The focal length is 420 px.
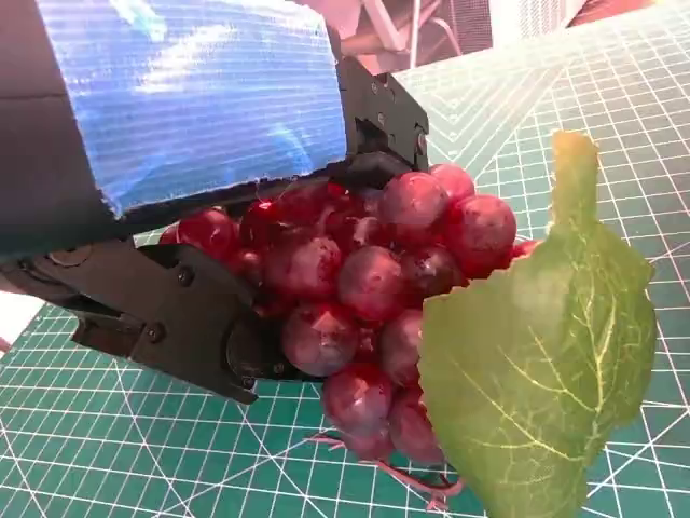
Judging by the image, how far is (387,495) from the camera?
108mm

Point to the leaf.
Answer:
[540,346]

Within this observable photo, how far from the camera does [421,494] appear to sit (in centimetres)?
10.6

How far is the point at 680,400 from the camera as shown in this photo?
0.101m

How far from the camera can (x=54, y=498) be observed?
0.466ft

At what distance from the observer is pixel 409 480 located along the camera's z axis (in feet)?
0.356

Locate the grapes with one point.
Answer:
(368, 281)
